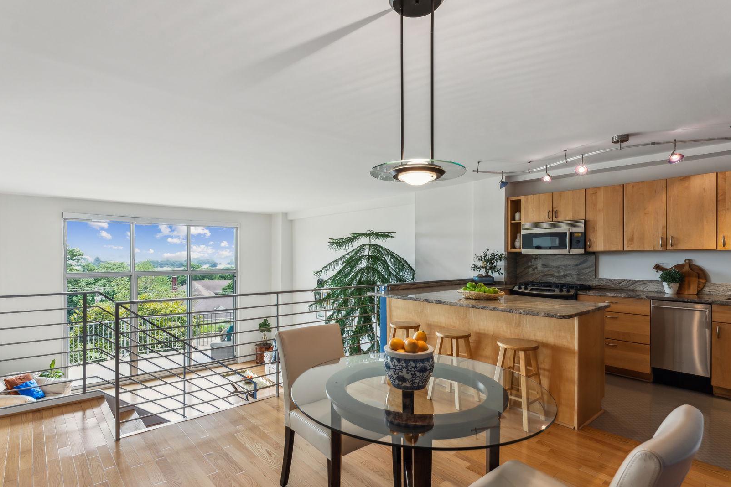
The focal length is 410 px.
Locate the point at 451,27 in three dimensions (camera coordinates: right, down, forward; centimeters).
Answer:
(39, -99, 194)

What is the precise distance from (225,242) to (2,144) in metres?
5.14

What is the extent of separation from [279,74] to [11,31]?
1242 mm

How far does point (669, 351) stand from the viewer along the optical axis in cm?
386

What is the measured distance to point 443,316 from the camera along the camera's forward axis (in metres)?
3.77

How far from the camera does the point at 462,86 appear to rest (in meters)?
2.58

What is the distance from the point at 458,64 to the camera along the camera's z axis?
230 cm

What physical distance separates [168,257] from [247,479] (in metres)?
6.58

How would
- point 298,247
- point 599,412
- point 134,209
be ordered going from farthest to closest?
point 298,247
point 134,209
point 599,412

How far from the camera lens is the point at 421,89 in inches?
102

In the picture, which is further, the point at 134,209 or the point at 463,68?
the point at 134,209

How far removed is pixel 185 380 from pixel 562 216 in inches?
170

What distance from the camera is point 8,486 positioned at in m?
2.04

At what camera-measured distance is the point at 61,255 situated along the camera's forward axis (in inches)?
257

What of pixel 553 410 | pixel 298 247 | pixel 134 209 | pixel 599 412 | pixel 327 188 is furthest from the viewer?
pixel 298 247

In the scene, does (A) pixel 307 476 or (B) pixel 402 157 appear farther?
(A) pixel 307 476

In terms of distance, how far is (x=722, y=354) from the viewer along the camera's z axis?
3.57 metres

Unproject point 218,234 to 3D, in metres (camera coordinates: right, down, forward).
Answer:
(-3.13, -0.17, 8.50)

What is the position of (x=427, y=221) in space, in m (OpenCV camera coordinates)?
(0.89, -0.31, 6.01)

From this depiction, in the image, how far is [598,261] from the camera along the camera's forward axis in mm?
4798

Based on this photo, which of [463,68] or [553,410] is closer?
[553,410]

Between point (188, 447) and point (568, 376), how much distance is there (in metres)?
2.64

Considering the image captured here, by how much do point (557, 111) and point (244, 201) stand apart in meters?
5.45
